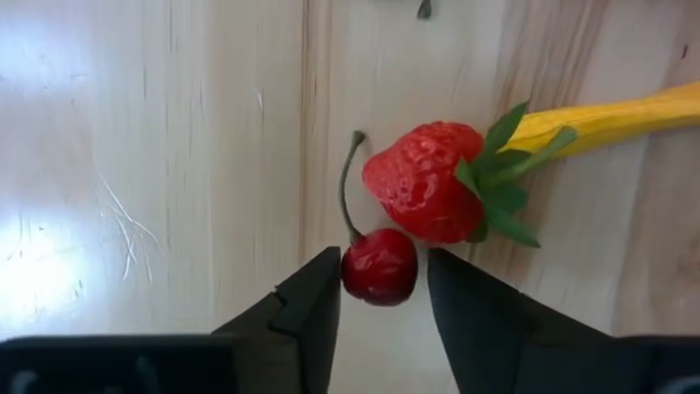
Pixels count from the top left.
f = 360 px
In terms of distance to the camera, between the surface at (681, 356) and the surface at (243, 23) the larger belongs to the surface at (243, 23).
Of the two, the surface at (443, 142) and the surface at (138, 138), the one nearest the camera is the surface at (443, 142).
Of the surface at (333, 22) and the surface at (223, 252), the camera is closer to the surface at (333, 22).
